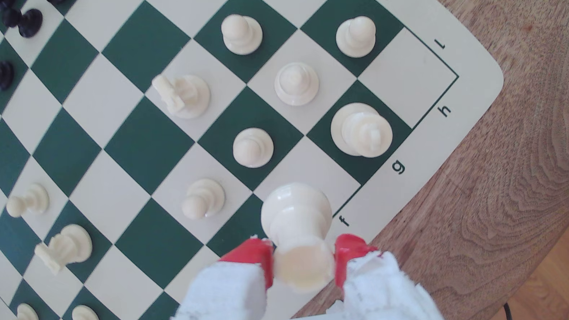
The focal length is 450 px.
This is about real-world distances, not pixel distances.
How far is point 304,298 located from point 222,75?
11.7 centimetres

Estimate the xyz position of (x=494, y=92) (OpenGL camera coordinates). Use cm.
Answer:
(10.7, 3.5, -20.3)

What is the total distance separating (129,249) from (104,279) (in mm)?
26

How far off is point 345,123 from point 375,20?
55 mm

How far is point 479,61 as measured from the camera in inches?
7.95

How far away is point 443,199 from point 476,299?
0.064 meters

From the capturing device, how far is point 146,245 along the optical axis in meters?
0.213

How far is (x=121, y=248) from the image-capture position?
21.4cm

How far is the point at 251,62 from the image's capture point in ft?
0.673

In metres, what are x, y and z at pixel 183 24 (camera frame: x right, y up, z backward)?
(-0.050, 0.067, -0.205)

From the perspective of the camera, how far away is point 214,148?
208mm

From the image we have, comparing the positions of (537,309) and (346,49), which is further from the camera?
(537,309)

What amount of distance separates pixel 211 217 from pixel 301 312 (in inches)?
2.64

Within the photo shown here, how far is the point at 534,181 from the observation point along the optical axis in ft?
0.680

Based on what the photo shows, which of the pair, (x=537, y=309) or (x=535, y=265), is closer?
(x=535, y=265)

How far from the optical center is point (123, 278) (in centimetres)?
21.5

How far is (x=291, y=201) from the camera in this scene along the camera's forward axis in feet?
0.429

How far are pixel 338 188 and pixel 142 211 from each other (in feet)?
0.318

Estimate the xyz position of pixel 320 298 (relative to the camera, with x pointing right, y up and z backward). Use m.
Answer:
(0.018, -0.070, -0.214)

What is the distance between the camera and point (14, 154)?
0.212 m
